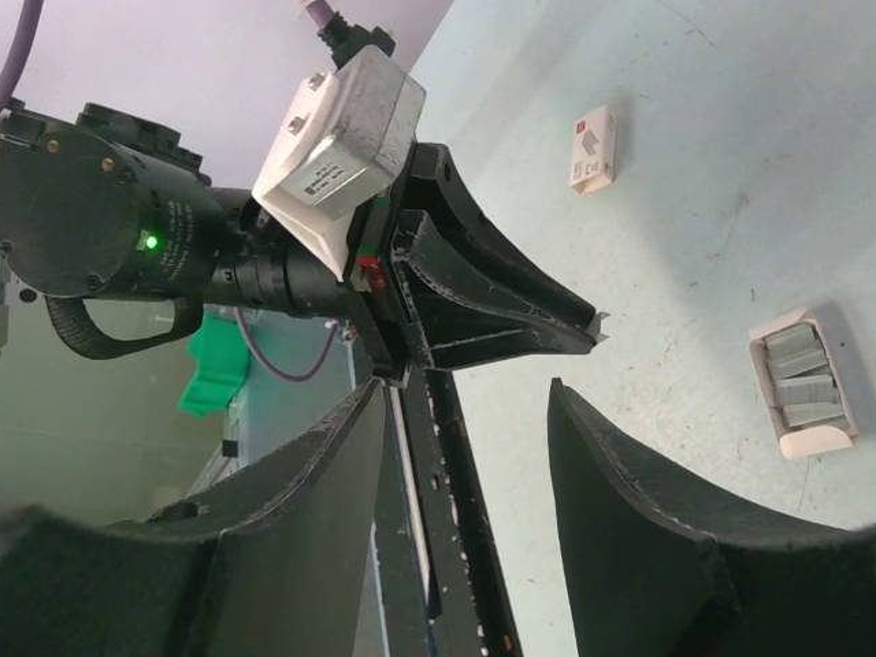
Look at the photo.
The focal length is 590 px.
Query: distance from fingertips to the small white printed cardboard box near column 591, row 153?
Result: I'd put it at 30.8 centimetres.
